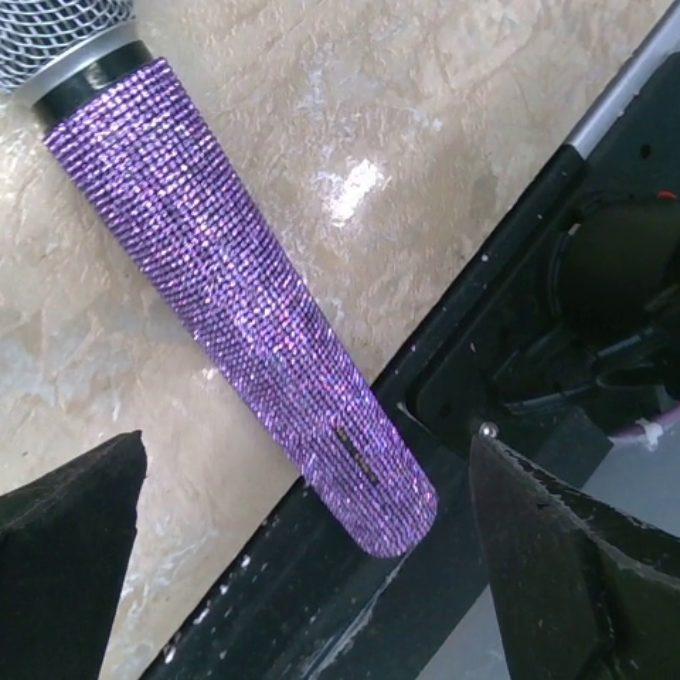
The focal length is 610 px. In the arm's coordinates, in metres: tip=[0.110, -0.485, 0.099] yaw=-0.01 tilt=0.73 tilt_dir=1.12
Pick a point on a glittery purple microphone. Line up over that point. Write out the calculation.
Glittery purple microphone: at (57, 50)
Where the gripper would land: (254, 390)
Error right in the picture ~ -0.052 m
Error up in the picture ~ 0.093 m
Picture right, in the arm's axes = (cos(yaw), sin(yaw)) = (cos(-0.01), sin(-0.01)) = (1.000, -0.010)
Picture up, in the arm's axes = (-sin(yaw), cos(yaw)) = (0.010, 1.000)
Move = error right * picture right + error up * picture up = -0.052 * (1.000, -0.010) + 0.093 * (0.010, 1.000) = (-0.051, 0.094) m
New position = tip + move = (0.110, -0.485) + (-0.051, 0.094) = (0.059, -0.391) m
Length of the move = sqrt((-0.051)**2 + 0.094**2) = 0.107 m
Already lined up (within 0.02 m)? 0.107 >= 0.02, so no
